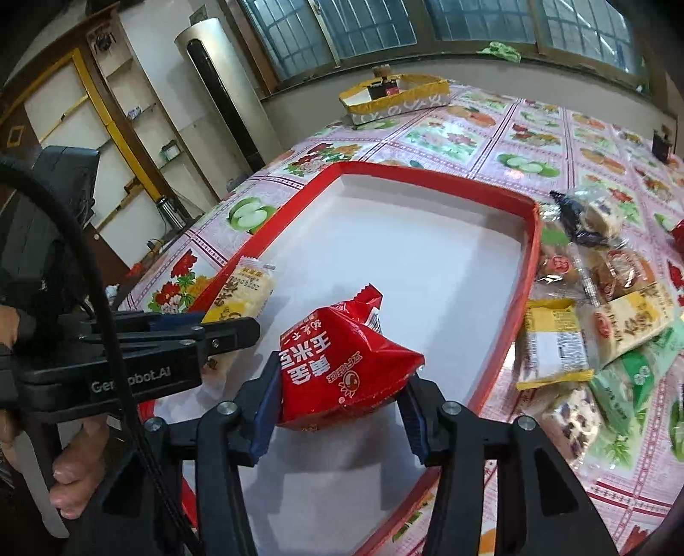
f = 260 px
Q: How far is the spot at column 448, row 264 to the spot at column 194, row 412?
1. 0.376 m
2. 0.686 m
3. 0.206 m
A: 3
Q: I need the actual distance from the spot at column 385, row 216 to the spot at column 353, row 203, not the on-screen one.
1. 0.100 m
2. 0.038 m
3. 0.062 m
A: 2
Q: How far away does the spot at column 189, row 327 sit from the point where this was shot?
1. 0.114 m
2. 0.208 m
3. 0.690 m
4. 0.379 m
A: 1
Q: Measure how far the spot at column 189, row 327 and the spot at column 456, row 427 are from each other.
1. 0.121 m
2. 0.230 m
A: 1
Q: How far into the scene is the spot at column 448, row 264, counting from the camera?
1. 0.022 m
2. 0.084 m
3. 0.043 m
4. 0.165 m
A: 4
